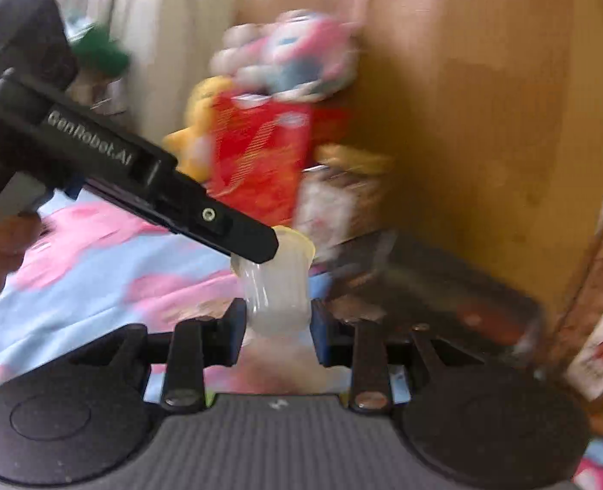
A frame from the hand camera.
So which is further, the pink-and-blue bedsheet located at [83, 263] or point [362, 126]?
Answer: Point [362, 126]
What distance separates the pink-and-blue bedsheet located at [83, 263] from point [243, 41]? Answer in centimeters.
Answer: Around 41 cm
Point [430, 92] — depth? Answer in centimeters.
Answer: Around 37 cm
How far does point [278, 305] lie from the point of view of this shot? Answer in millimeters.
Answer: Around 137 mm
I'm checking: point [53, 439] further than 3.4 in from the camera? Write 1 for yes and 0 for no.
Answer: 0
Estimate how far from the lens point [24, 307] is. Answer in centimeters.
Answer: Around 23 cm
